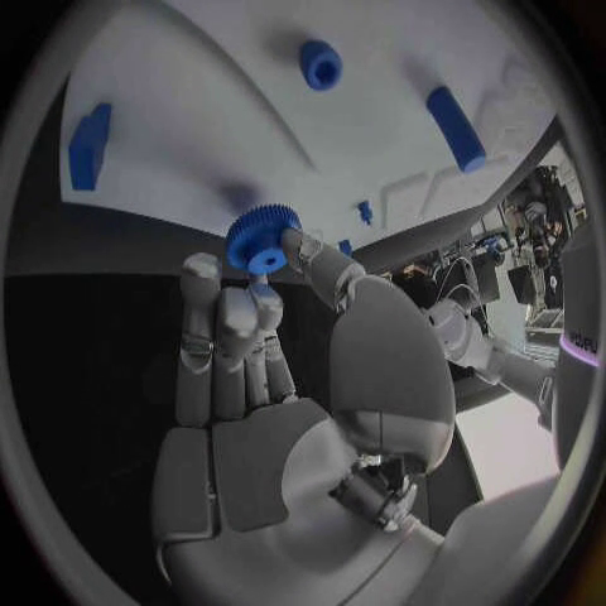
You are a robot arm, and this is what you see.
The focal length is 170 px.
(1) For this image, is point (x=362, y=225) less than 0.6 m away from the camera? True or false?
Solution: true
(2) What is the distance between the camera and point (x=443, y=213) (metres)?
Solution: Depth: 0.225 m.
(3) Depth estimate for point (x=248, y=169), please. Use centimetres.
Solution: Somewhere near 9.9 cm.
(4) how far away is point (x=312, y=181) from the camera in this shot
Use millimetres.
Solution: 126 mm from the camera.
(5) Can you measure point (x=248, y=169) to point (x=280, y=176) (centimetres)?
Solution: I get 2.6 cm.
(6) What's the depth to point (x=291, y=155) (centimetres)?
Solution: Roughly 9.8 cm.
